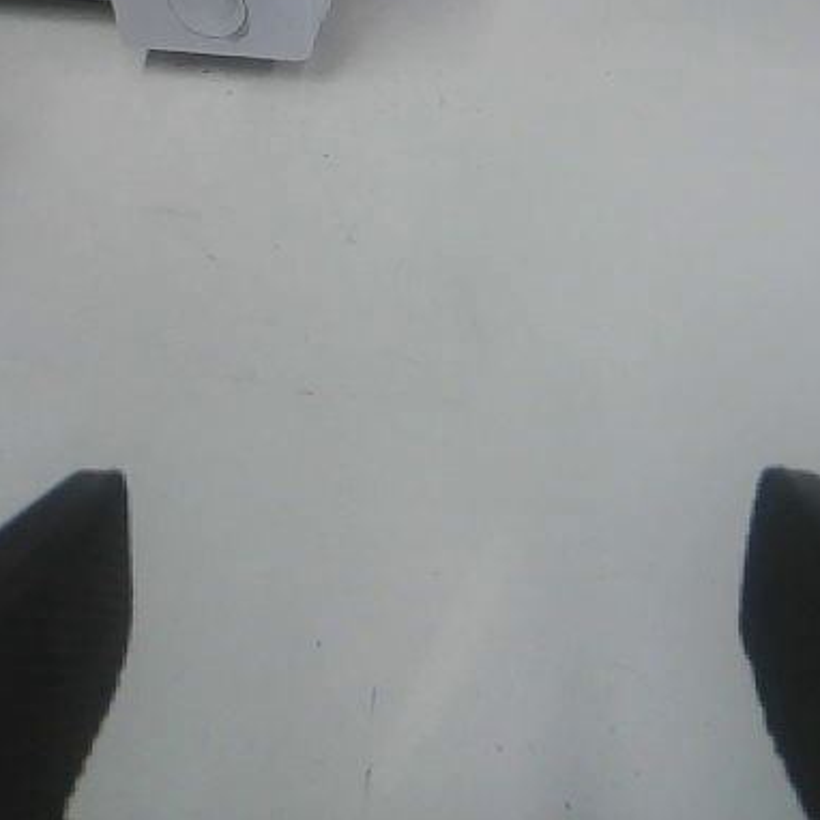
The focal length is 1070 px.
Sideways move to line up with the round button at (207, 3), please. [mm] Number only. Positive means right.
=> -101
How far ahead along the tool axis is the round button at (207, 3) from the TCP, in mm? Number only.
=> 409
